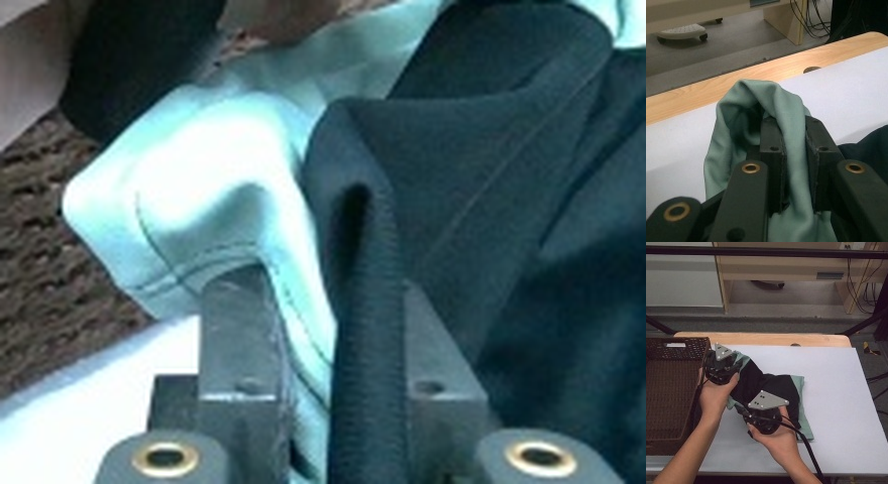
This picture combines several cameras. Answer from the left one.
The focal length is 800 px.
[request] Camera distance of the black hem located at x=364, y=390, in centimeters? Number only.
[reply] 8.0
[request] Ranking the surface at x=56, y=100 and the surface at x=251, y=189 by distance from the camera, which comes out farther?
[reply] surface at x=56, y=100
[request] camera to the surface at x=317, y=280 distance pls
Report lengths in centimeters. Number only.
[reply] 9.3
[request] Farther one, the surface at x=306, y=434 or the surface at x=548, y=49?
[reply] surface at x=548, y=49
[request] Does the gap between the lens and the surface at x=544, y=9 exceed 33 centimeters? Yes or no?
[reply] No
[request] If you measured straight from the black hem located at x=364, y=390 to the surface at x=544, y=9 with a ruler, what would you get, in centimeters? Number only.
[reply] 8.4
